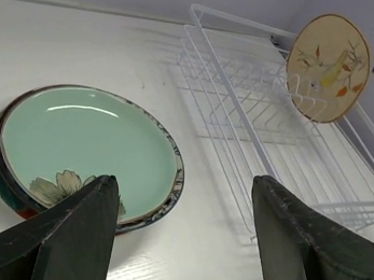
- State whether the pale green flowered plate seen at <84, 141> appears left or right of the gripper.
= left
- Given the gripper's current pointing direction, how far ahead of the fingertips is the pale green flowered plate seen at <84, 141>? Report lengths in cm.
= 23.0
